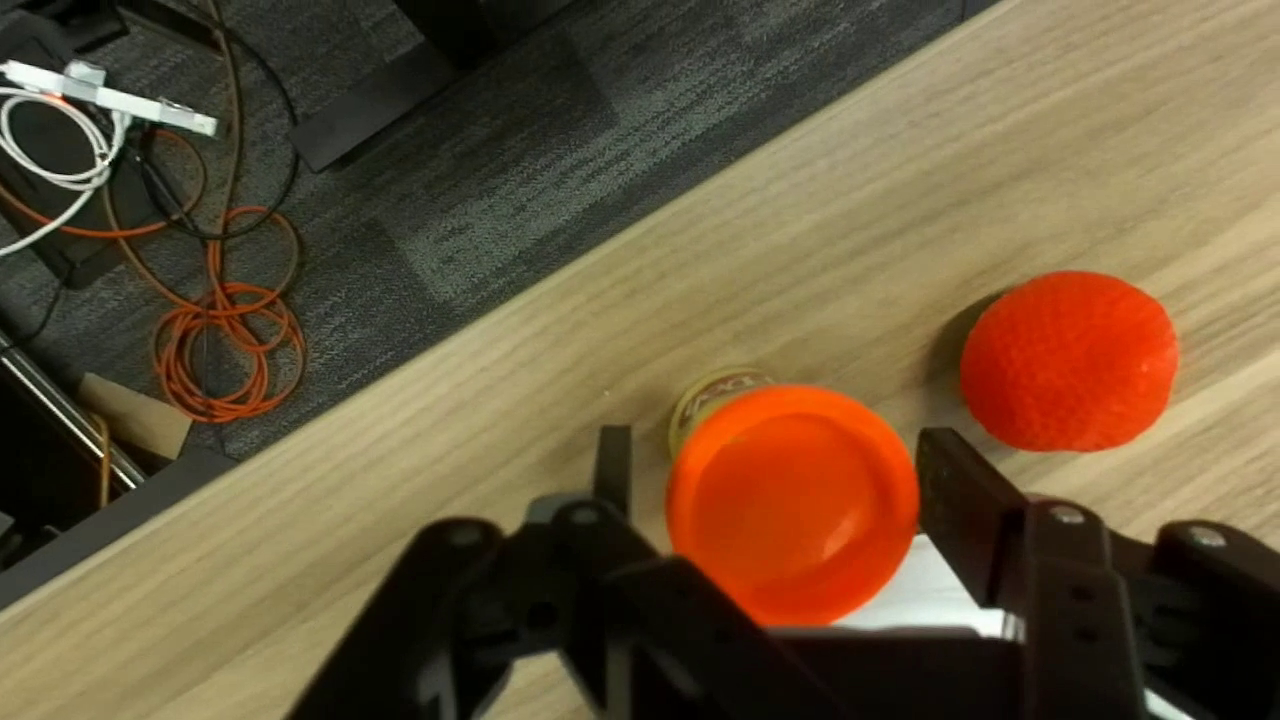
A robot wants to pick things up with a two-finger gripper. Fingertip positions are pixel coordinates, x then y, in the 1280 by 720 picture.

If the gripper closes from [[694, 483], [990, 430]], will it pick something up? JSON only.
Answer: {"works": false, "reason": "finger_hits_object"}

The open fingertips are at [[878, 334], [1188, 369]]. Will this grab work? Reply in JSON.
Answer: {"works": true}

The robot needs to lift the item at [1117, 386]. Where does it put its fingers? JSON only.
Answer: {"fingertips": [[980, 475], [1086, 227]]}

